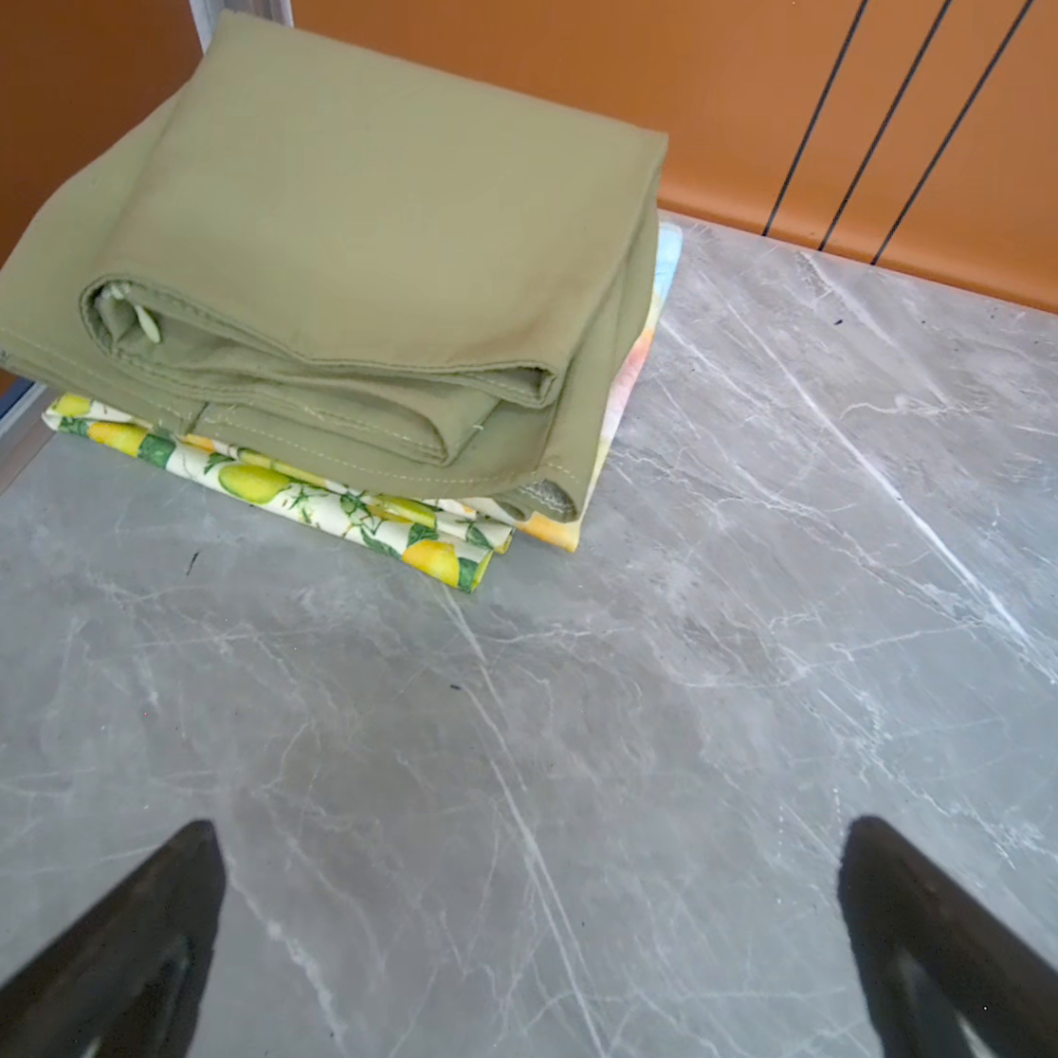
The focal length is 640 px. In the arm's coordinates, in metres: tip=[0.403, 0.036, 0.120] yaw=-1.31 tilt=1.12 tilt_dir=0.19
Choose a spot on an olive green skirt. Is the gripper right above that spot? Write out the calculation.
Olive green skirt: pixel (360, 258)
Where the gripper would land: (488, 926)
Gap right in the picture: about -0.059 m
Gap up in the picture: about 0.186 m
Picture right, in the arm's axes = (cos(yaw), sin(yaw)) = (cos(-1.31), sin(-1.31)) = (0.258, -0.966)
Picture up, in the arm's axes = (-sin(yaw), cos(yaw)) = (0.966, 0.258)
Move = gap right * picture right + gap up * picture up = -0.059 * (0.258, -0.966) + 0.186 * (0.966, 0.258) = (0.164, 0.105) m
New position = tip + move = (0.403, 0.036) + (0.164, 0.105) = (0.567, 0.141) m
Distance to move = sqrt(0.164^2 + 0.105^2) = 0.195 m
Lined up (within 0.02 m)? 0.195 >= 0.02, so no
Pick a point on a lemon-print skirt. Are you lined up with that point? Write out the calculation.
Lemon-print skirt: pixel (278, 487)
Where the gripper would land: (488, 926)
Gap right in the picture: about -0.082 m
Gap up in the picture: about 0.125 m
Picture right, in the arm's axes = (cos(yaw), sin(yaw)) = (cos(-1.31), sin(-1.31)) = (0.258, -0.966)
Picture up, in the arm's axes = (-sin(yaw), cos(yaw)) = (0.966, 0.258)
Move = gap right * picture right + gap up * picture up = -0.082 * (0.258, -0.966) + 0.125 * (0.966, 0.258) = (0.100, 0.111) m
New position = tip + move = (0.403, 0.036) + (0.100, 0.111) = (0.503, 0.147) m
Distance to move = sqrt(0.100^2 + 0.111^2) = 0.149 m
Lined up (within 0.02 m)? 0.149 >= 0.02, so no
